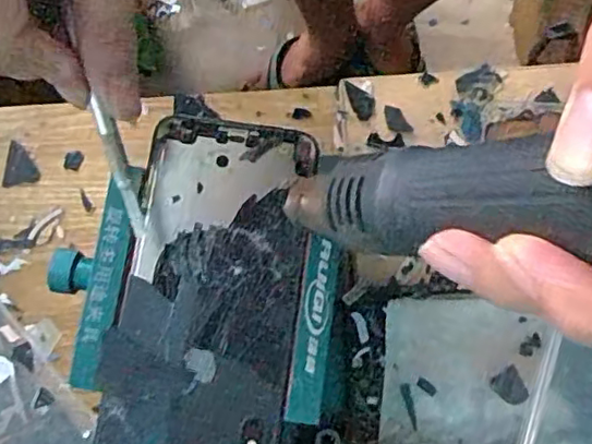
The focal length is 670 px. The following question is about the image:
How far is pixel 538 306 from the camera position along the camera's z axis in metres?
0.160

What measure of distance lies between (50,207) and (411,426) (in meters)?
0.222

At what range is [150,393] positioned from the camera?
285 millimetres

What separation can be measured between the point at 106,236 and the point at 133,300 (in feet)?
0.102

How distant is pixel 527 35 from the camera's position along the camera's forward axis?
3.559ft

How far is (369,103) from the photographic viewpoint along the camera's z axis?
0.370 meters

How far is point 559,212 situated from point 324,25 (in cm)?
92.9

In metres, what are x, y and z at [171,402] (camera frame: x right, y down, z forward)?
(-0.052, 0.075, 0.284)

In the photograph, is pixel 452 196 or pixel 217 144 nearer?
pixel 452 196

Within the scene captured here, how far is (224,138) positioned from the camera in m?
0.308

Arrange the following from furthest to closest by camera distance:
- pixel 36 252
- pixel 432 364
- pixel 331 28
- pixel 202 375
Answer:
1. pixel 331 28
2. pixel 36 252
3. pixel 432 364
4. pixel 202 375

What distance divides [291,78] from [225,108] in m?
0.710

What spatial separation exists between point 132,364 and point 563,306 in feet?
0.630

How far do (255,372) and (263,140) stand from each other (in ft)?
0.338

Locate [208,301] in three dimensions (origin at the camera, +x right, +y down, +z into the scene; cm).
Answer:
(-3.8, 3.4, 29.3)

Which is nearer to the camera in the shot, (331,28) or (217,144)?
(217,144)

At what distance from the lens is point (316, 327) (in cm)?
29.1

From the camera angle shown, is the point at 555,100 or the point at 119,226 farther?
the point at 555,100

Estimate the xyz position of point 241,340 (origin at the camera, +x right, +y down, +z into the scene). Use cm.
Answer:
(-2.3, 5.1, 29.0)

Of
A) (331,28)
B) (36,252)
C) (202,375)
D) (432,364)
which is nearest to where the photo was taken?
(202,375)

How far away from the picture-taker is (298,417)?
28.5 centimetres

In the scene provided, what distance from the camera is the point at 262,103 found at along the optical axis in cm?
37.4

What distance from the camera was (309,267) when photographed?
0.295 meters
